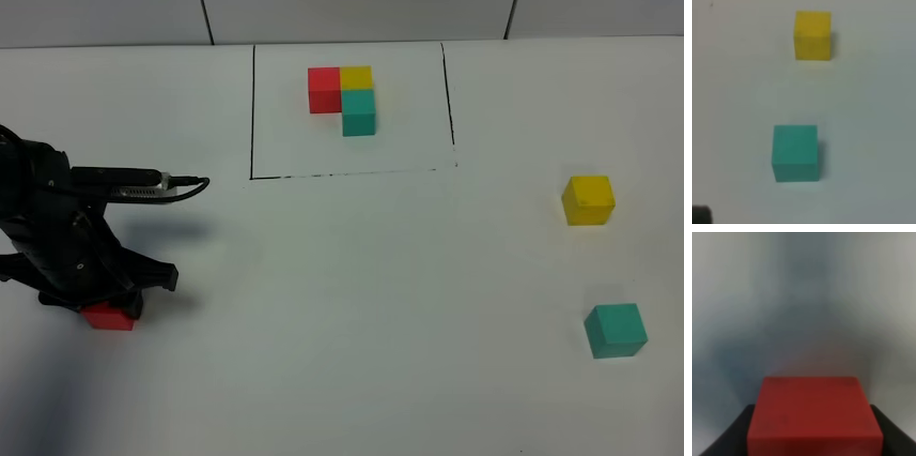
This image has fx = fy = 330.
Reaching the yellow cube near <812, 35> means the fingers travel 2.6 centimeters left, 1.5 centimeters up and 32.7 centimeters forward.
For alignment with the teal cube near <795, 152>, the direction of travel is left.
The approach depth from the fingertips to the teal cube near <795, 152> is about 20.1 centimeters.
